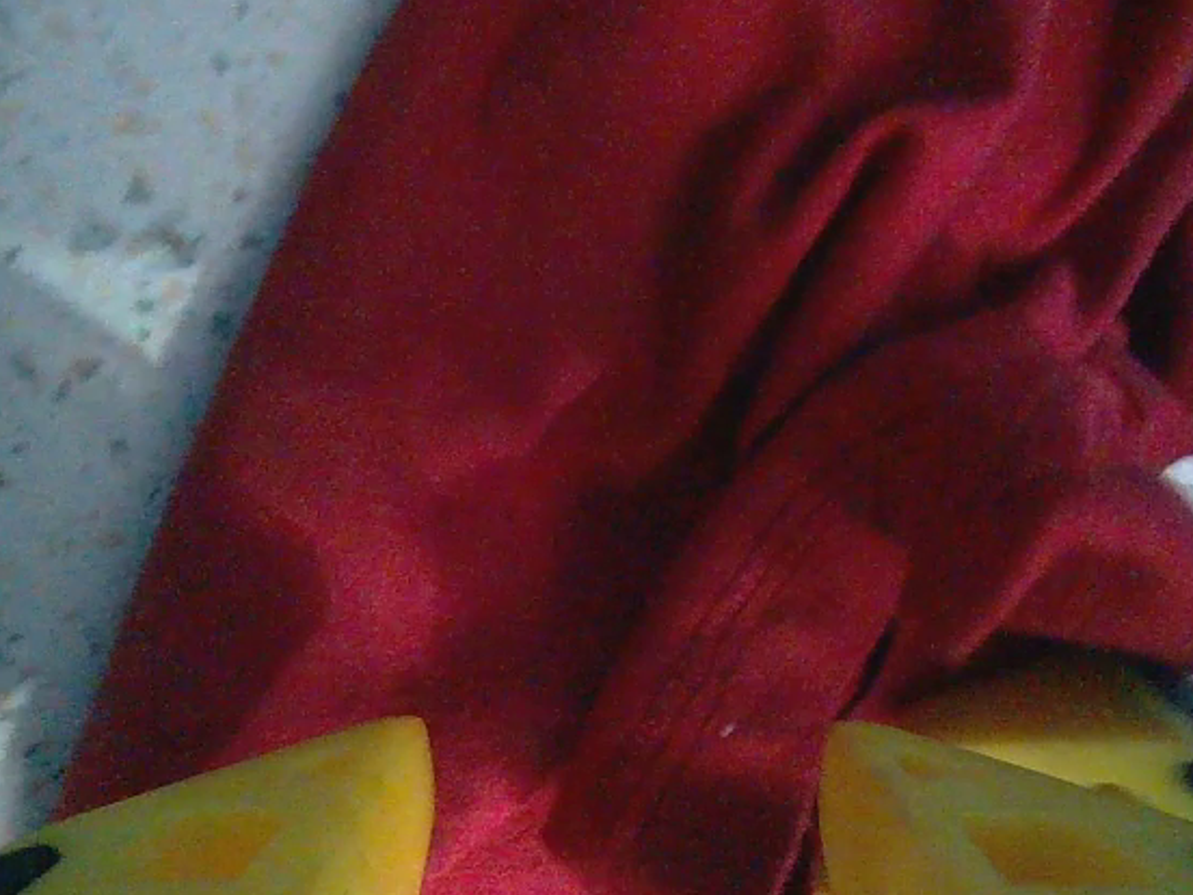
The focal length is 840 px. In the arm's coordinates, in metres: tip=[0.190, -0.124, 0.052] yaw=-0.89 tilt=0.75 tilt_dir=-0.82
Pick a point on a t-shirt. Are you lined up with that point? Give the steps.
T-shirt: pixel (742, 656)
Where the gripper would land if lowered vertically: (477, 646)
Gap right in the image ≈ 0.026 m
Gap up in the image ≈ -0.002 m
Image right, in the arm's axes = (cos(yaw), sin(yaw)) = (cos(-0.89), sin(-0.89)) = (0.629, -0.777)
Image up, in the arm's axes = (-sin(yaw), cos(yaw)) = (0.777, 0.629)
Move = gap right · image right + gap up · image up = 0.026 · (0.629, -0.777) + (-0.002) · (0.777, 0.629) = (0.015, -0.021) m
Target = tip + move = (0.190, -0.124) + (0.015, -0.021) = (0.205, -0.145) m
Distance to move = √(0.015² + (-0.021)²) = 0.026 m
Lined up (within 0.02 m)? 0.026 ≥ 0.02, so no
